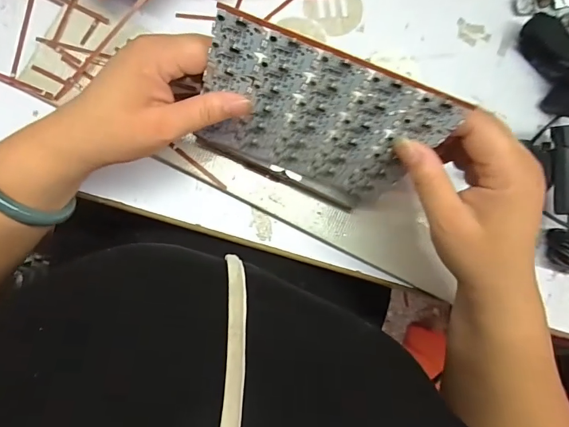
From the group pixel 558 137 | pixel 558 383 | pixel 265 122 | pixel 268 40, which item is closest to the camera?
pixel 268 40

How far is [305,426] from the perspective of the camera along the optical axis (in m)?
0.233

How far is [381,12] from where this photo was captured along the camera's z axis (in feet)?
1.180

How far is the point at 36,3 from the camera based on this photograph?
30.0 cm

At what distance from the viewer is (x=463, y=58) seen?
37.5cm

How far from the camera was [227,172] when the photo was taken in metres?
0.318

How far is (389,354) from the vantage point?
0.241 m

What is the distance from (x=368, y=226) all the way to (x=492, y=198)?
0.115 meters

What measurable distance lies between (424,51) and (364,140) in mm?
170

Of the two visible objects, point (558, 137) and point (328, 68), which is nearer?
point (328, 68)

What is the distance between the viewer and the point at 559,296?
1.257 feet

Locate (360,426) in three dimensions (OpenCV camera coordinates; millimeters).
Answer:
(41, 116, 230)

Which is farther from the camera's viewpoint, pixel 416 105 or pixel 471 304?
pixel 471 304

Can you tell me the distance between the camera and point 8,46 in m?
0.297

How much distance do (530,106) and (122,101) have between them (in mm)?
369

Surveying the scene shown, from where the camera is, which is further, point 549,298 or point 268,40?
point 549,298

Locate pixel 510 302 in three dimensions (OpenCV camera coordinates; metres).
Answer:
(0.140, 0.054, 0.261)

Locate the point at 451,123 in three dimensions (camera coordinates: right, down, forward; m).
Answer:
(0.095, -0.052, 0.230)

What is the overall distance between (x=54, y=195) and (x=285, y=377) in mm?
181

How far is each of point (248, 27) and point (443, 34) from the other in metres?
0.249

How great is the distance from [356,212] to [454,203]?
10.2 cm

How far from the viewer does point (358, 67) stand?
21.1cm

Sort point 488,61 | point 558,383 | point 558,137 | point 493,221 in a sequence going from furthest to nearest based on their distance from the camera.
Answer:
point 488,61
point 558,137
point 558,383
point 493,221
